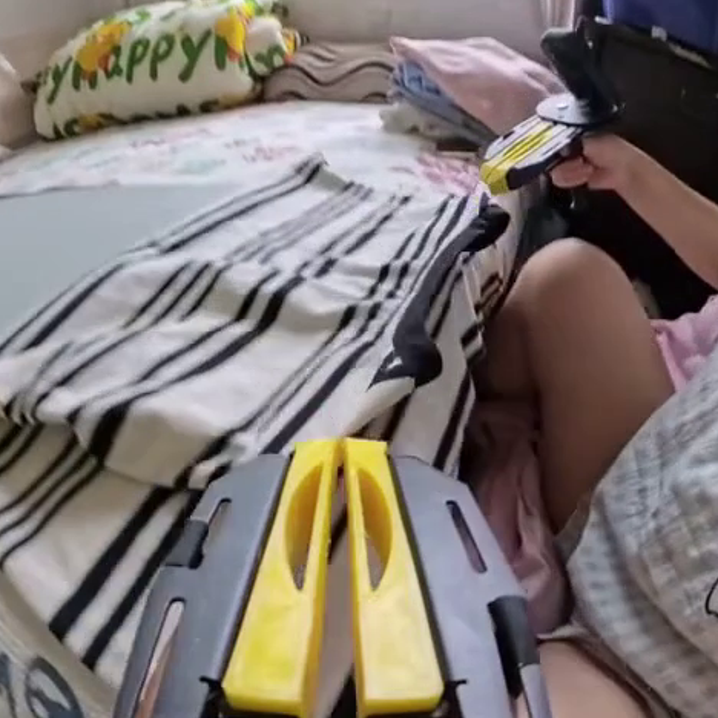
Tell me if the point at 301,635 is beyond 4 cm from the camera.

yes

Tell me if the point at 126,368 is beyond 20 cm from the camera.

yes

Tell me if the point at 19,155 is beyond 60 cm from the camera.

yes

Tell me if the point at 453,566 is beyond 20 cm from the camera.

no

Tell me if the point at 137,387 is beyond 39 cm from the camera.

no

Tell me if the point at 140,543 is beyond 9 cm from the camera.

yes

